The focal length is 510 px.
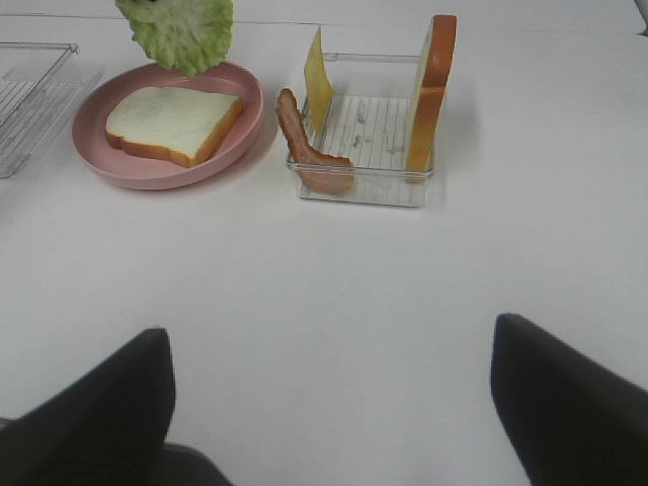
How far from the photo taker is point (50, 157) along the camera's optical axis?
55.1cm

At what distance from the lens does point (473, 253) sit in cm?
43.7

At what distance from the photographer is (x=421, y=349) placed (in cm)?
38.2

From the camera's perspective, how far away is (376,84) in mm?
586

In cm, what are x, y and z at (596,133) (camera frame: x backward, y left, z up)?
(-53.1, -28.3, 9.4)

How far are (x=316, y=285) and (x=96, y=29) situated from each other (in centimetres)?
54.7

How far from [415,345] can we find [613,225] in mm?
217

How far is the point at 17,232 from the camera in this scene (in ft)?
1.582

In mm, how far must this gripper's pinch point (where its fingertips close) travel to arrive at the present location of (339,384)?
262

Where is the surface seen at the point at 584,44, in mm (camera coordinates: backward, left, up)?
(-639, -326, 225)

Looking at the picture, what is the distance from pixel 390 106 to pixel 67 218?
35.8 cm

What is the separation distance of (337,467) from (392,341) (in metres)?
0.098

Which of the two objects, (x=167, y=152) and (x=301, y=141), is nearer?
(x=301, y=141)

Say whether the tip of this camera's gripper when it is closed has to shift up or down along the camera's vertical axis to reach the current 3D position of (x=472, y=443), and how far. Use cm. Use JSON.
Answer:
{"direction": "down", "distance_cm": 11.4}

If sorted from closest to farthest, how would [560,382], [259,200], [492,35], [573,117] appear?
[560,382], [259,200], [573,117], [492,35]

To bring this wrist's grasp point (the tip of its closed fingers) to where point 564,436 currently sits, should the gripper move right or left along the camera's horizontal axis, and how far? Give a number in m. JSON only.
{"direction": "right", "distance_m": 0.042}

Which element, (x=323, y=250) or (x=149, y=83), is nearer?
(x=323, y=250)

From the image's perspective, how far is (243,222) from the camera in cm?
47.6

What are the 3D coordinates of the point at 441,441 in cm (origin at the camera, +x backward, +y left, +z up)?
(-33.8, -7.8, -14.5)

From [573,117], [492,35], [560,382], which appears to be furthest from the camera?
[492,35]

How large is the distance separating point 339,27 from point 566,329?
0.494m

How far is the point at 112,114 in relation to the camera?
55.3 cm

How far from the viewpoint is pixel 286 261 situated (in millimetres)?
442

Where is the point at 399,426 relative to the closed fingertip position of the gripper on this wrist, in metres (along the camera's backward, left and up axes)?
(-0.225, -0.051, -0.107)

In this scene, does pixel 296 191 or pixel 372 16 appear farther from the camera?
pixel 372 16

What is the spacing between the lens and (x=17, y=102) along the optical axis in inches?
24.55

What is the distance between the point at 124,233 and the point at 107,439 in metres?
0.416
